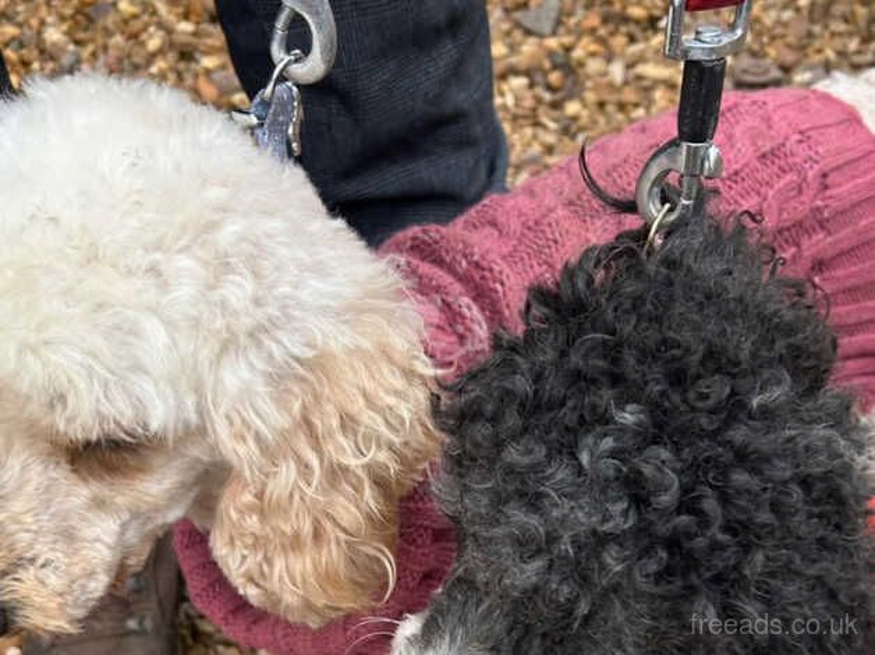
How far is the metal dog tag @ x=275, y=119 from where the picture was taken? Use a full sentence.
=> The z-distance from the camera to the metal dog tag @ x=275, y=119 is 0.582 meters.
How far away from the viewer does the spot at x=381, y=188 sit? Use a full sentence.
=> The camera sees the spot at x=381, y=188 at a depth of 0.715 meters.
How far into the scene is the spot at x=860, y=243, counting from the camera? Use a full sentence.
=> By my estimate, the spot at x=860, y=243 is 0.580 meters from the camera.
What's the camera depth reading for the spot at x=381, y=173? Use a full sentence.
=> The spot at x=381, y=173 is at a depth of 0.715 meters.
What's the z-distance of the spot at x=514, y=278 from the camera? Use a full sentence.
=> The distance between the lens and the spot at x=514, y=278 is 0.571 meters.
What is the true 3D distance from the metal dog tag @ x=275, y=119 to the spot at x=381, y=173? Use a full sentence.
=> A straight line from the metal dog tag @ x=275, y=119 to the spot at x=381, y=173 would be 0.137 meters long.
